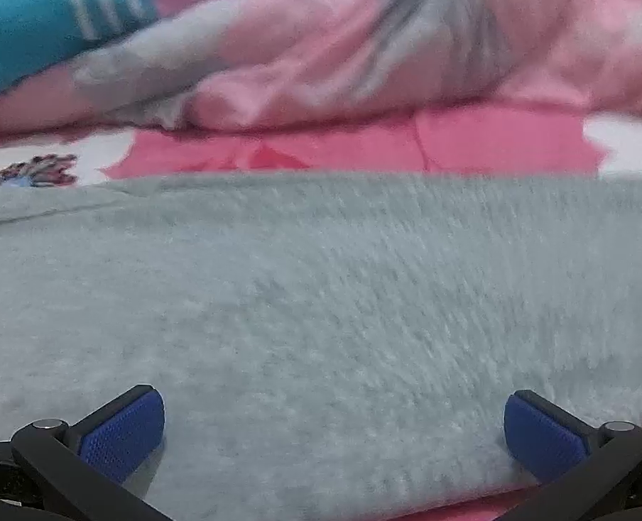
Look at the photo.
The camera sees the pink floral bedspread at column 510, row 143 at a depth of 40.5 cm.
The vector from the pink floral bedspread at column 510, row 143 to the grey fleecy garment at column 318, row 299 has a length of 26.6 cm.
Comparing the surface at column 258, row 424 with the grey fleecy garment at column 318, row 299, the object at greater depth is the grey fleecy garment at column 318, row 299.
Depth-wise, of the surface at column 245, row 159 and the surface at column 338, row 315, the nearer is the surface at column 338, row 315.
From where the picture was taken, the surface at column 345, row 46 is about 41.5 cm away.
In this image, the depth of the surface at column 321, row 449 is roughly 15.6 cm.
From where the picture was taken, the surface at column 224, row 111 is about 44.7 cm away.
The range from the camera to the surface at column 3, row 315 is 21.8 cm.
